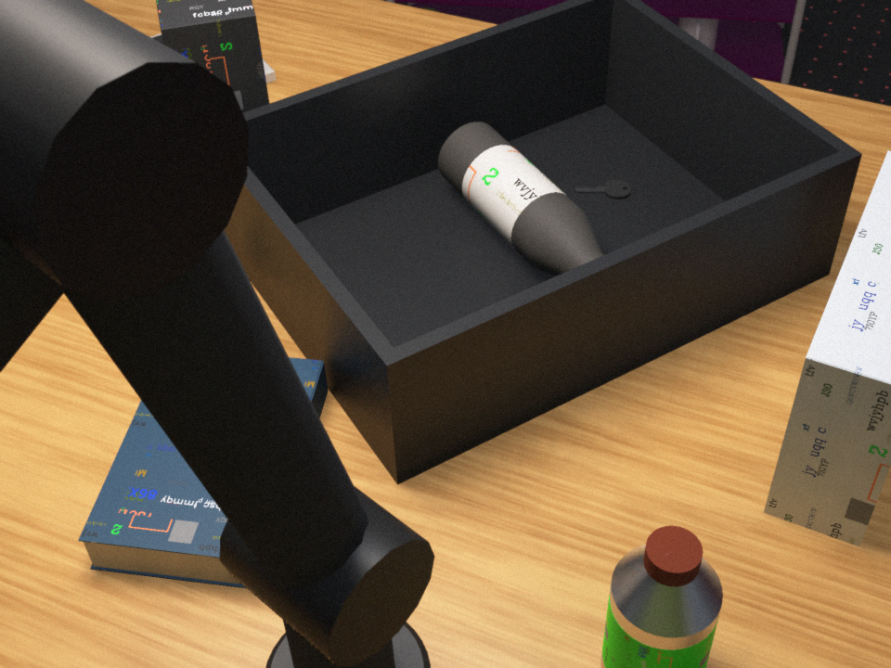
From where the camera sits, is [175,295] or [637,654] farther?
[637,654]

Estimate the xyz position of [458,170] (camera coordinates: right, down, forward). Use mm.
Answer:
(11, -137, 996)

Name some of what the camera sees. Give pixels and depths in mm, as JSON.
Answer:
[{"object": "bottle", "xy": [662, 605], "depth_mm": 632}]

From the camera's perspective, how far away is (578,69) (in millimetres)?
1083

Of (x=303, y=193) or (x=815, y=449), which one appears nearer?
(x=815, y=449)

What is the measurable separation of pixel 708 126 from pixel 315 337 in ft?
1.28

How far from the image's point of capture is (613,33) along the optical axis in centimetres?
107.2

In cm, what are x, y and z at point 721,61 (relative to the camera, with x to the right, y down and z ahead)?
(22.4, -22.1, 96.6)

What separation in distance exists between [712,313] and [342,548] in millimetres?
447

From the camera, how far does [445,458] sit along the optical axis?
2.730ft

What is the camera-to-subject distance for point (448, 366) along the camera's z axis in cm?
76.9

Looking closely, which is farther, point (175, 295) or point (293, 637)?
point (293, 637)

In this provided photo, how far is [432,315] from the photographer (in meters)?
0.93

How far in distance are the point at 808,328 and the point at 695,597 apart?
13.77 inches

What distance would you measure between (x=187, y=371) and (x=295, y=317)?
1.567ft

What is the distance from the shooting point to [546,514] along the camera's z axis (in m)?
0.80

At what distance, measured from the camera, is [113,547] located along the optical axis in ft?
2.49

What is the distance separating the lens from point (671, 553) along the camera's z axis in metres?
0.63
